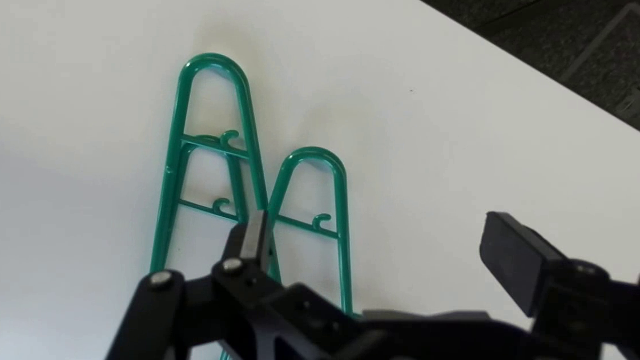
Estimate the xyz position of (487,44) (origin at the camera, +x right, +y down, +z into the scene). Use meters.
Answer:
(0.100, -0.082, 0.255)

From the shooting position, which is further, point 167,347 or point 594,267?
point 594,267

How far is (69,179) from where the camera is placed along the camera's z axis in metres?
0.31

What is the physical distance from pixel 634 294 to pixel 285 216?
226mm

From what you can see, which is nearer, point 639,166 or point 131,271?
point 639,166

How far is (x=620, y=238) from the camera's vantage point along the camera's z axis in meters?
0.32

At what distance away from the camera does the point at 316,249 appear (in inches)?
12.95

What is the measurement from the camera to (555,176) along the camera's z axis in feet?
0.96

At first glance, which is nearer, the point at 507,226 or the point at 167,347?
the point at 167,347

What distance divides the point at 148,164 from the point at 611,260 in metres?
0.35

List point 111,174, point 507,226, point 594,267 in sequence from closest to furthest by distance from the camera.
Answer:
point 594,267 → point 507,226 → point 111,174

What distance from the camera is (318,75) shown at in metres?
0.27

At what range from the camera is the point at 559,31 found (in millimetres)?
982

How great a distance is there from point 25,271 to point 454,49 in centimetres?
37.9

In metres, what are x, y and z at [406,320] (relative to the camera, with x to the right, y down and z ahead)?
(0.021, 0.034, 0.101)

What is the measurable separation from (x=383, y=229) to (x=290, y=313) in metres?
0.23

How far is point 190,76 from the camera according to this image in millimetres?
259

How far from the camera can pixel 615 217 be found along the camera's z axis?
307 mm

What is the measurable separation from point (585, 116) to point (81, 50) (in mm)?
324

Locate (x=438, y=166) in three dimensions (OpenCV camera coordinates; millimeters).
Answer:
(81, -9, 292)

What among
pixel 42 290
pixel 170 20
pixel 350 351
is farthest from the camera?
pixel 42 290

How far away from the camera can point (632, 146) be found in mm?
282
